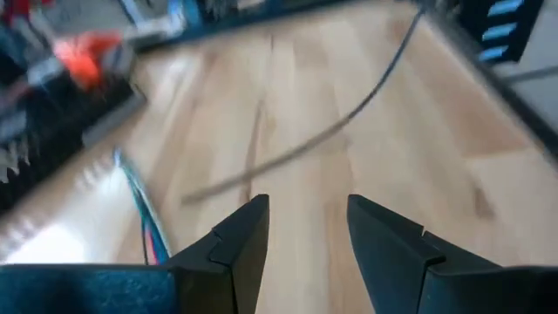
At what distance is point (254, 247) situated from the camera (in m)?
0.075

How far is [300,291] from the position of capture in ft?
0.609

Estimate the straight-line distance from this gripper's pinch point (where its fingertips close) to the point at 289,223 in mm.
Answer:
118

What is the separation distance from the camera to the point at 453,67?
0.305 m

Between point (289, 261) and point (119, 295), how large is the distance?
0.178m

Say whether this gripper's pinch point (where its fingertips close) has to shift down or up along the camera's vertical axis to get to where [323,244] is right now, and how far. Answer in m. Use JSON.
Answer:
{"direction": "down", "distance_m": 0.043}

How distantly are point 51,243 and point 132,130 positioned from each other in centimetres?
16.4

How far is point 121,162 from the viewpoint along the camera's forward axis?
0.334 metres

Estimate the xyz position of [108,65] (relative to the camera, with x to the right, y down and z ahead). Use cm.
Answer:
(-29.7, -16.1, 48.2)

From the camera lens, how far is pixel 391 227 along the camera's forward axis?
0.076 m

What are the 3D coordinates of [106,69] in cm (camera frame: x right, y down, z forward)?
(-29.9, -15.5, 48.1)

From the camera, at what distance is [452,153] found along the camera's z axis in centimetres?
23.1

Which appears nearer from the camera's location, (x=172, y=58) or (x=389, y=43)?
(x=389, y=43)

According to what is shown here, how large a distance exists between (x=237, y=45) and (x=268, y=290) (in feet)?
1.359

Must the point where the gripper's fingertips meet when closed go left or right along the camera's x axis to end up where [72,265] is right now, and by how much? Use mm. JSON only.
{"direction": "left", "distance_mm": 36}

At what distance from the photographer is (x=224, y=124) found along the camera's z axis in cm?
33.7

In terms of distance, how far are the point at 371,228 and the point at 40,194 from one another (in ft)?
1.306

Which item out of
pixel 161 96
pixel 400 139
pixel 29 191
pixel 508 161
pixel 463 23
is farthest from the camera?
pixel 463 23

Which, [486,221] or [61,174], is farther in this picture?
[61,174]

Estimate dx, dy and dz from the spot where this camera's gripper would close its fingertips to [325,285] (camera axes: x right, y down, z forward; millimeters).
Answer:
(19, 64, 75)

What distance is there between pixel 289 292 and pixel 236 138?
0.581 feet

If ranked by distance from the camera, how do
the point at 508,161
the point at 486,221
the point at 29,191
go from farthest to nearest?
the point at 29,191, the point at 508,161, the point at 486,221

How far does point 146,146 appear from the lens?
346mm

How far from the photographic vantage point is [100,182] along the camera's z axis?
12.49 inches

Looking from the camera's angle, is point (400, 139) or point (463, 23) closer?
point (400, 139)

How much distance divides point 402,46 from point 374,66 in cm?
5.4

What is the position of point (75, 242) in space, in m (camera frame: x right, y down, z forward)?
(-0.194, 0.079, 0.263)
